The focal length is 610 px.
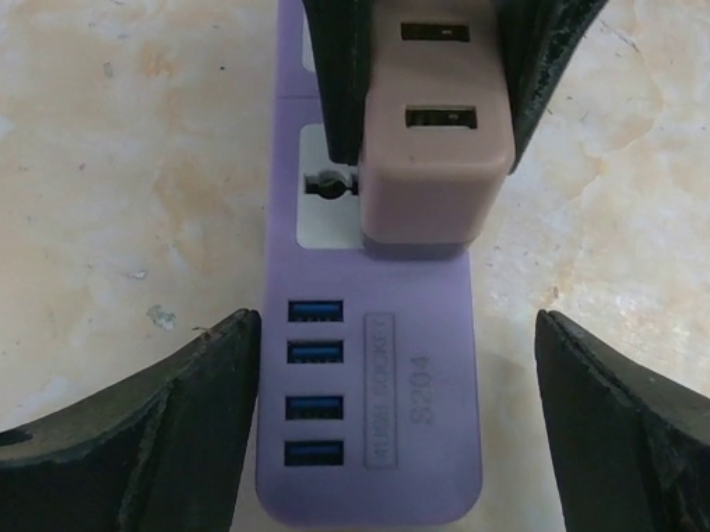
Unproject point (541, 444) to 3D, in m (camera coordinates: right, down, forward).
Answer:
(0.050, 0.047, 0.158)

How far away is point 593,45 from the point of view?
194mm

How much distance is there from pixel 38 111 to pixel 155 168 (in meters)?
0.04

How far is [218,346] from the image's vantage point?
4.69 inches

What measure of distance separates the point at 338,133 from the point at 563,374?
0.07 meters

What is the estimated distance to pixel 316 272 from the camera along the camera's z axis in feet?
0.46

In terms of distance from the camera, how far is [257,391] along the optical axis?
145 mm

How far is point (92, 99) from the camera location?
195 millimetres

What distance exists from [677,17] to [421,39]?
0.458 feet

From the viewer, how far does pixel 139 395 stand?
94mm

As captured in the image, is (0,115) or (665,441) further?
(0,115)

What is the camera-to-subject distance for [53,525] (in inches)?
2.49

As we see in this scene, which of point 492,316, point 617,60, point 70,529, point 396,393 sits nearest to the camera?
point 70,529

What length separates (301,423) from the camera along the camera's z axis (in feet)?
0.43

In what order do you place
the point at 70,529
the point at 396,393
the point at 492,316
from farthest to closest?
the point at 492,316, the point at 396,393, the point at 70,529

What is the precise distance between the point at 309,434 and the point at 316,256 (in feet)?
0.13

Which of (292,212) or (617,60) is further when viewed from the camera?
(617,60)

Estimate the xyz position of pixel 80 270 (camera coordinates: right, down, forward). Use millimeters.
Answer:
(-78, 1, 178)

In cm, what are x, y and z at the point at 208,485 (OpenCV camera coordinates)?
(-2.6, 4.0, 11.2)

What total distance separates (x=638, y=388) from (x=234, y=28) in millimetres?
169

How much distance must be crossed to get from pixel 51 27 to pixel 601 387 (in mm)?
203

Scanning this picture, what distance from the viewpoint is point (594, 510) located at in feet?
0.34

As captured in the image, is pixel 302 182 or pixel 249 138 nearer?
pixel 302 182
